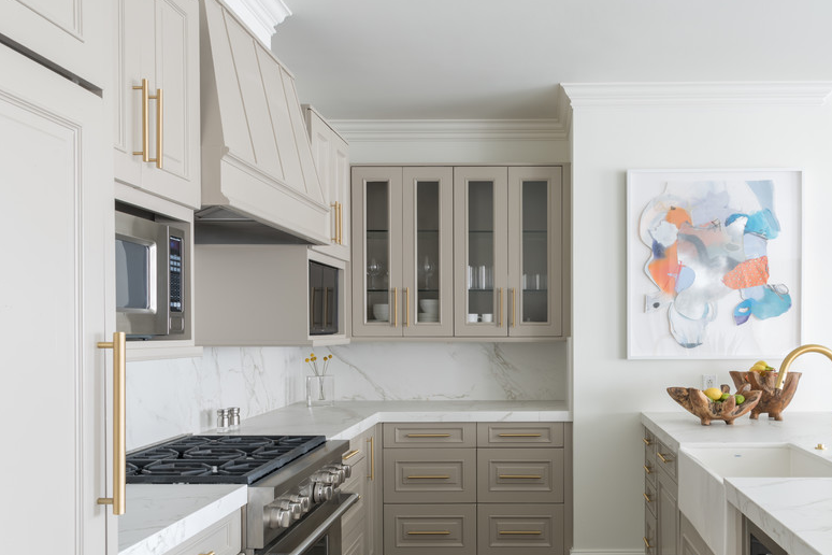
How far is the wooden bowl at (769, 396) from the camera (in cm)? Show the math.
Opposite edges: (730, 375), (801, 375)
Real span ≈ 33.5 cm
Span in the image = 801 - 730 = 71 px
Focal length ≈ 660 px
Depth = focal length · real span / span in the image = 660 · 33.5 / 71 = 311.4 cm
